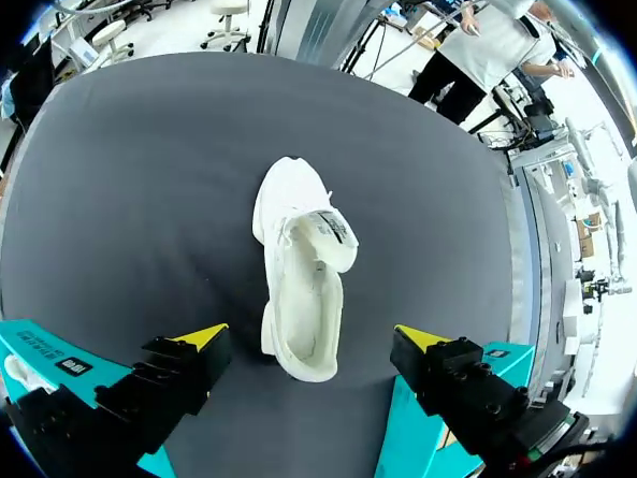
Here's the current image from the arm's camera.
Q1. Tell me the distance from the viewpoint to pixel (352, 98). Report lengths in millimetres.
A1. 428 millimeters, roughly.

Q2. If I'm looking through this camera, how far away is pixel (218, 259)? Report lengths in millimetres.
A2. Its depth is about 291 millimeters.

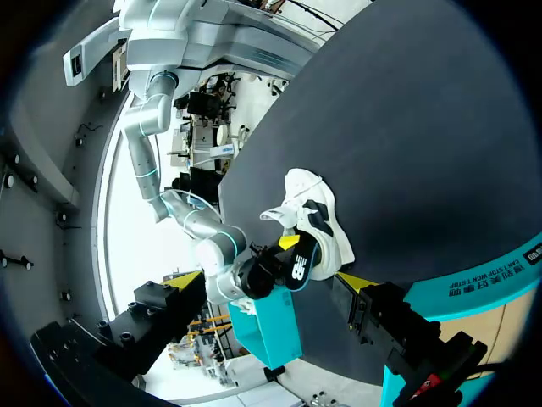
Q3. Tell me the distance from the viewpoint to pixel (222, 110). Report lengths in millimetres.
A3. 3336 millimeters, roughly.

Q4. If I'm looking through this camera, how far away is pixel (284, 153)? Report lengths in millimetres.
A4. Its depth is about 569 millimeters.

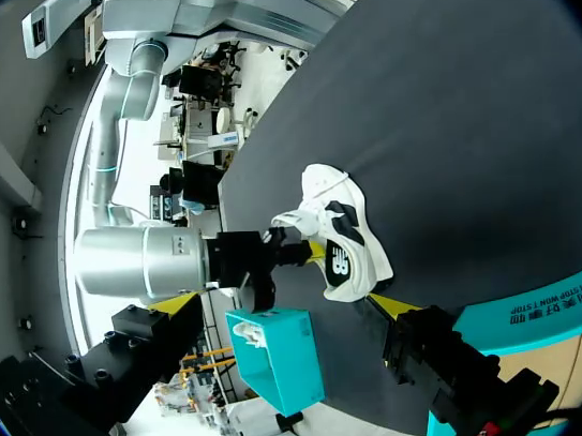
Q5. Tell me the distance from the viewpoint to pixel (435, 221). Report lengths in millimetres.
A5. 295 millimeters, roughly.

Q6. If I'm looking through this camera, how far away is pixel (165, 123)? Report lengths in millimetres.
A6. Its depth is about 3252 millimeters.

